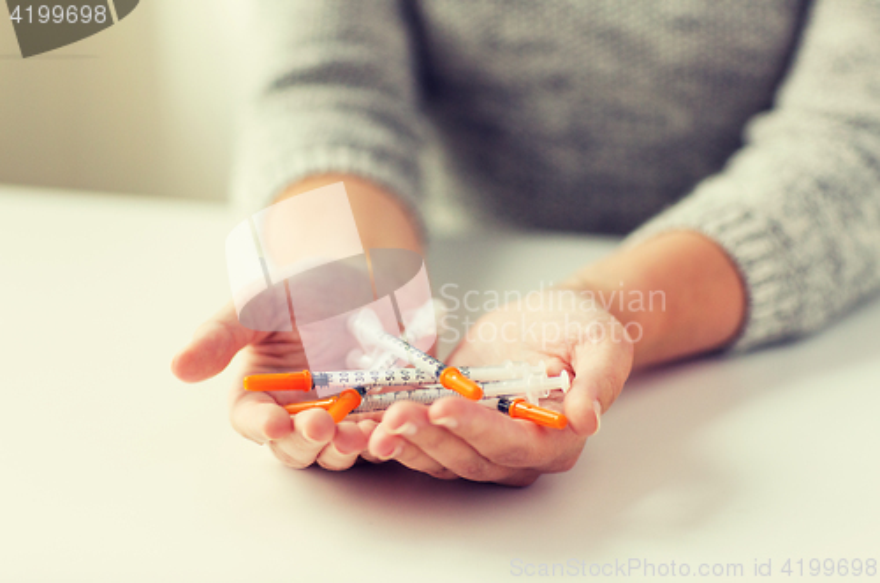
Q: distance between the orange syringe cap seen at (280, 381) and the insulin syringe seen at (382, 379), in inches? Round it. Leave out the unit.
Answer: 2
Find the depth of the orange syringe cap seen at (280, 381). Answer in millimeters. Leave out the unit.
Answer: 448
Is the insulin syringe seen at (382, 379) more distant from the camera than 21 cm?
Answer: yes
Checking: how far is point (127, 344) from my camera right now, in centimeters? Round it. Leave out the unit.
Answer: 60
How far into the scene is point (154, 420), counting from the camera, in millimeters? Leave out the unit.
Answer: 520
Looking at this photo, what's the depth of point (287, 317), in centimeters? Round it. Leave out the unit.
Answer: 50
